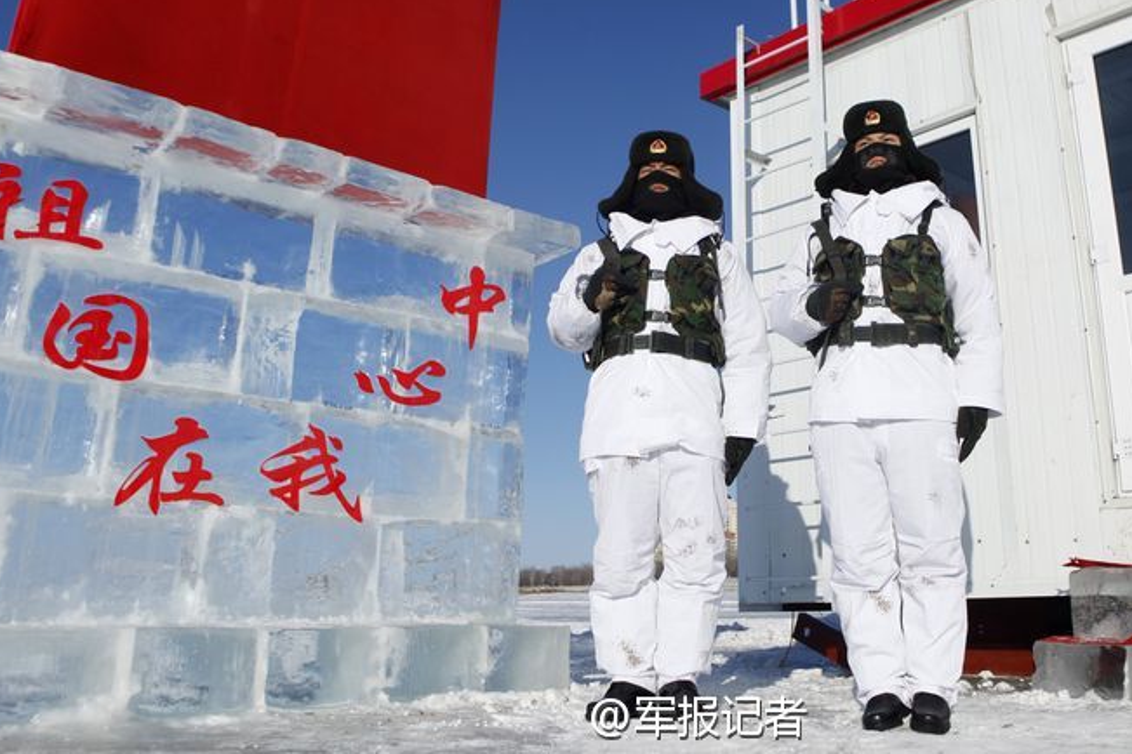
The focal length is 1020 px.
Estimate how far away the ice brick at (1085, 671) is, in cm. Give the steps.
Edge pixels: (1034, 663), (1125, 670)
Real size ≈ 33.2 cm
Size in the image = √((1125 − 1034)² + (670 − 663)²) = 91 px
Depth = focal length × real size / size in the image = 1020 × 33.2 / 91 = 372.1 cm
